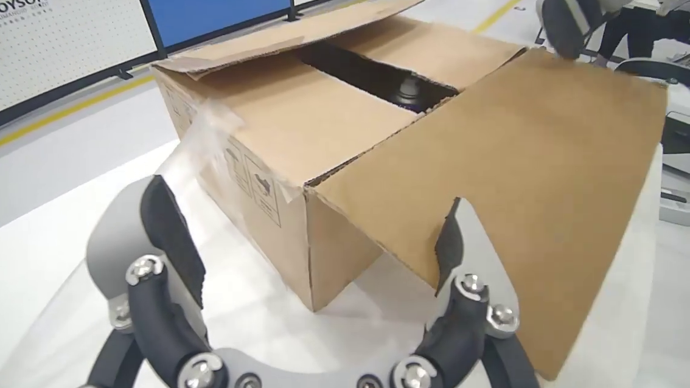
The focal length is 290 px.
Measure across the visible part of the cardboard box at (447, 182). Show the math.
Actual span ≈ 36.4 cm
Edge pixels: (154, 65), (616, 250)
Apparent span = √((616 - 154)² + (250 - 65)²) = 498 px
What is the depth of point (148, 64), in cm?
235.2
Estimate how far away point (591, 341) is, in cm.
22.7
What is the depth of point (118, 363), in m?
0.07
